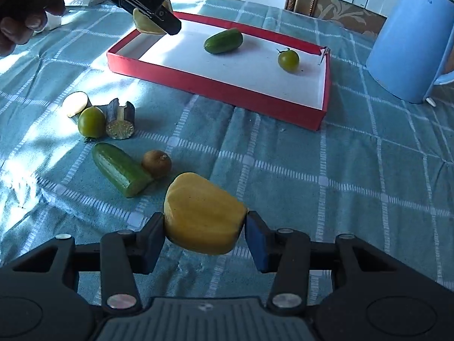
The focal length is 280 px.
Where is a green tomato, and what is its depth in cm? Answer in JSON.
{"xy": [92, 121], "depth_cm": 29.8}
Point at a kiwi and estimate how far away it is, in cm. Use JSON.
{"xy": [157, 163], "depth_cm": 27.4}
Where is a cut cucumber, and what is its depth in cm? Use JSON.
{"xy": [121, 168], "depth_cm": 25.9}
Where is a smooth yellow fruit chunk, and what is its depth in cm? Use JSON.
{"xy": [204, 219], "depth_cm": 13.5}
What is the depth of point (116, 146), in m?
0.312
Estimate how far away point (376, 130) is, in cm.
36.7
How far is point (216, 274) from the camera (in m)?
0.230
